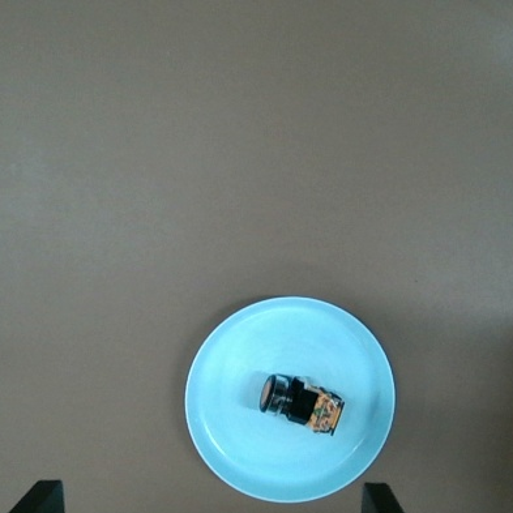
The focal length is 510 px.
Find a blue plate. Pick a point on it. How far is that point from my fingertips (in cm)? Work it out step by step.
Where the fingertips would meet: pixel (212, 510), depth ≈ 16.4 cm
Blue plate: pixel (270, 457), depth ≈ 46.8 cm
Forward = object depth − fingertip depth = 46.8 − 16.4 = 30.4 cm
Right of the fingertips ≈ 3.5 cm
Down from the fingertips ≈ 6.6 cm
Total distance = √(forward² + right² + down²) = √(30.4² + 3.5² + 6.6²) = 31.3 cm
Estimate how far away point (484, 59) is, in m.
0.440
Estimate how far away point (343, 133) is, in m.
0.442
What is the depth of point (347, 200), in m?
0.449
